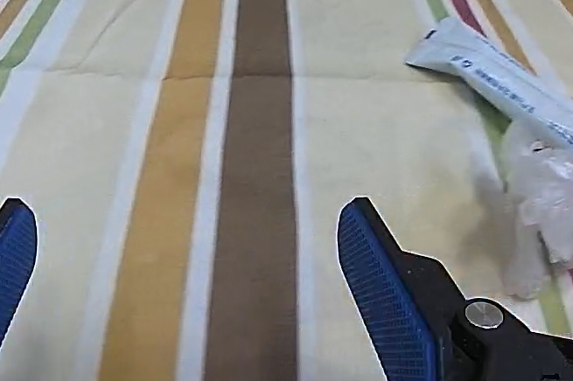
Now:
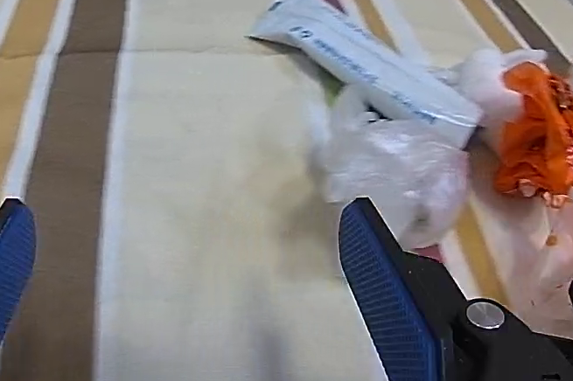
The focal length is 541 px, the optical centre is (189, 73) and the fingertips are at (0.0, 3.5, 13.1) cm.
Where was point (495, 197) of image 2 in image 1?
out of view
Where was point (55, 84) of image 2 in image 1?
[231, 107]
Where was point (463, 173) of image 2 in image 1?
out of view
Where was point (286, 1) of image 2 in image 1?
[439, 30]
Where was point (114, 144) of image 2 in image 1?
[298, 169]
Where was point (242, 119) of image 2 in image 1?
[411, 145]
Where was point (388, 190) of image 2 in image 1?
out of view
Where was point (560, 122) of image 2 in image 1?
out of view
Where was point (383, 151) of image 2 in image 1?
[562, 178]
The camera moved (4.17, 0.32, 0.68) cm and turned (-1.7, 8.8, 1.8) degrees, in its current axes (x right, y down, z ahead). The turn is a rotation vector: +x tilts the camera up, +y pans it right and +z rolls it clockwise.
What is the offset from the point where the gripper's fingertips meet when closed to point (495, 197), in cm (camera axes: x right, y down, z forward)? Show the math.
In image 1: out of view, so can't triangulate
Depth ≈ 20.3 cm
Right of the camera ≈ 13.2 cm
Down from the camera ≈ 5.4 cm
From the fingertips = (right, down, depth) - fingertips = (13.2, 5.4, 20.3) - (0.0, 3.5, 13.1) = (13.2, 1.9, 7.2) cm
Would closing now pinch that exact spot? no
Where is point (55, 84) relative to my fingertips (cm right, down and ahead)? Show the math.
In image 1: (231, 107)
Lens distortion: small
Without the rotation = (231, 107) rotated by (1.7, -8.8, -1.8) degrees = (149, 91)
Parallax in x = 149 - 55 = 94 px
Pixels from centre = 149 - 189 = -40 px
Depth = (focal length · move right - pixels from centre · move ahead) / parallax = (541 · 4.17 - (-40) · 0.68) / 94 = (2255.97 - (-27.2)) / 94 = 2283.17 / 94 = 24.3 cm
Right of the camera ≈ -6.2 cm
Down from the camera ≈ 0.5 cm
From the fingertips = (right, down, depth) - fingertips = (-6.2, 0.5, 24.3) - (0.0, 3.5, 13.1) = (-6.2, -3.0, 11.2) cm
Would closing now pinch that exact spot? no
